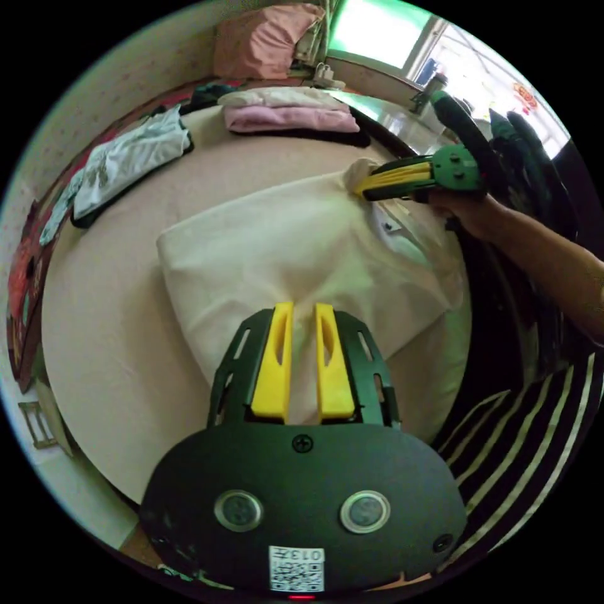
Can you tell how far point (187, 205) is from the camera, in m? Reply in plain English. Looking through the camera, point (187, 205) is about 0.208 meters away.
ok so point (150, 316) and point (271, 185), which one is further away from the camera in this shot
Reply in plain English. Checking point (150, 316) against point (271, 185), the farther from the camera turns out to be point (271, 185).
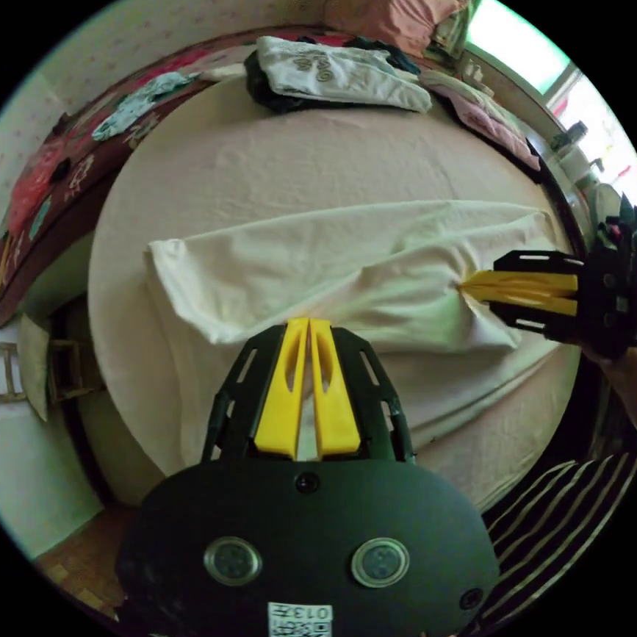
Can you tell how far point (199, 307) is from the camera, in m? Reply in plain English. Looking through the camera, point (199, 307) is about 0.169 meters away.
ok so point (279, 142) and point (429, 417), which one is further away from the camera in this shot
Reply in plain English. Checking point (279, 142) against point (429, 417), the farther from the camera turns out to be point (279, 142).
